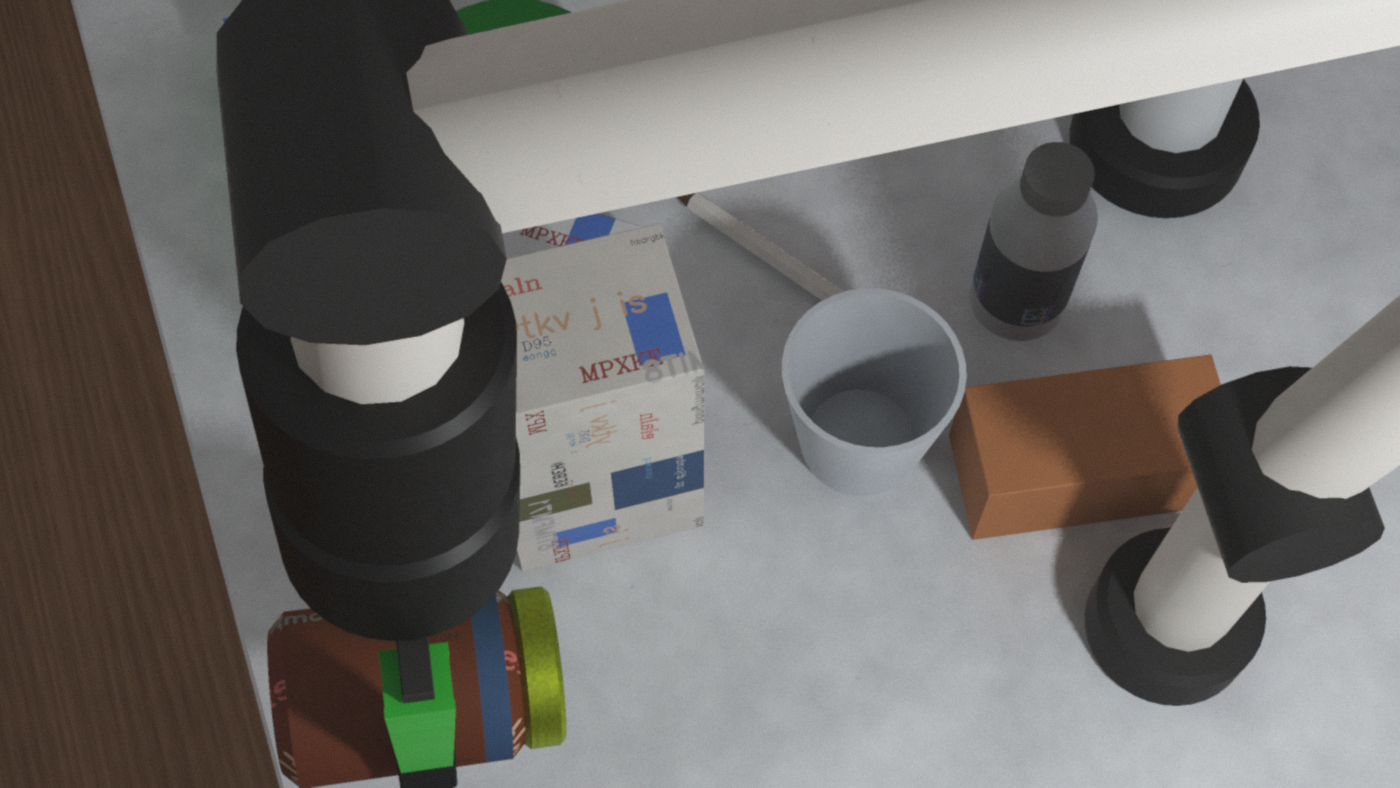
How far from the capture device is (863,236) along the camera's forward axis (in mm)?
899

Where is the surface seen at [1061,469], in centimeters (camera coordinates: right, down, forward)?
(15.7, 3.3, 78.7)

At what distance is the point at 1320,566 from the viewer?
659 millimetres

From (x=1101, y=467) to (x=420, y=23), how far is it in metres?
0.480

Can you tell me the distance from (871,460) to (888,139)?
1.343ft

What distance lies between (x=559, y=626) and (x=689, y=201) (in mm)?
224

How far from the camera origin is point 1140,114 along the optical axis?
0.867 metres

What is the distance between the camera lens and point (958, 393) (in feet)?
2.550

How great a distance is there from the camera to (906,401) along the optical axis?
847mm

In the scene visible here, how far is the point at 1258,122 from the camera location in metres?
0.890

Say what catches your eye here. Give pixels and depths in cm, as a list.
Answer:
- box (604, 397): 68.4 cm
- cup (870, 387): 85.6 cm

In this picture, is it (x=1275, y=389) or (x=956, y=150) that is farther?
(x=956, y=150)

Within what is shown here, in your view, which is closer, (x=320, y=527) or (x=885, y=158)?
(x=320, y=527)

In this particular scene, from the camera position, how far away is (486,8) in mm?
929

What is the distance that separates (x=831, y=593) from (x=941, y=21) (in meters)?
0.485

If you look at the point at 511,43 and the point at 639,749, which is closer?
the point at 511,43

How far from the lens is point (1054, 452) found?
79.0cm

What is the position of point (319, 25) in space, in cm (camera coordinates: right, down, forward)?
(-7.8, -7.6, 37.3)
